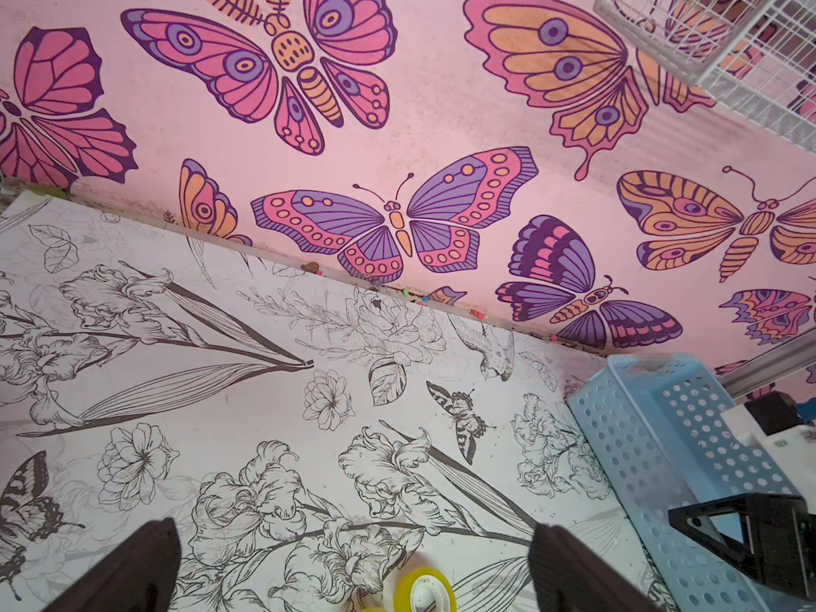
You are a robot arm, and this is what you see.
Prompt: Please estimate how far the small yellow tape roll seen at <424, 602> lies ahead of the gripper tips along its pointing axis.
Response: 0.124 m

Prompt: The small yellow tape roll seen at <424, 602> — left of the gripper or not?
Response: no

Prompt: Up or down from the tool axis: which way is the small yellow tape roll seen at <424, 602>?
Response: down

